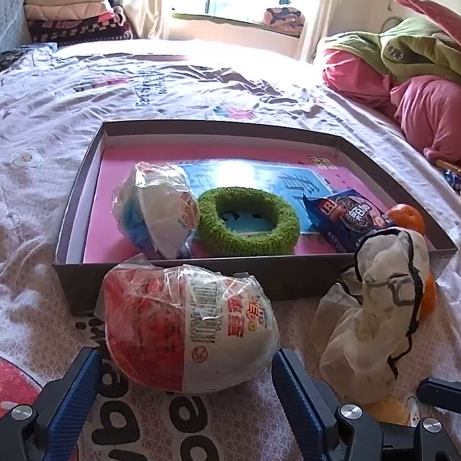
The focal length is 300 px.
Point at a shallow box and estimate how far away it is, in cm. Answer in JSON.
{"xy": [86, 282], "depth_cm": 14.3}
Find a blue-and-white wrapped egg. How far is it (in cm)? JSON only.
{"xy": [155, 216], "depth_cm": 15.3}
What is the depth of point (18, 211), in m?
0.213
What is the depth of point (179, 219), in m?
0.157
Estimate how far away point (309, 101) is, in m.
0.515
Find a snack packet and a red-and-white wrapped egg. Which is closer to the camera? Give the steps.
Snack packet: pixel (349, 218), depth ≈ 19.1 cm
Red-and-white wrapped egg: pixel (190, 326), depth ≈ 10.2 cm
Compare the depths: 10.2 < 19.1
Closer to the camera: red-and-white wrapped egg
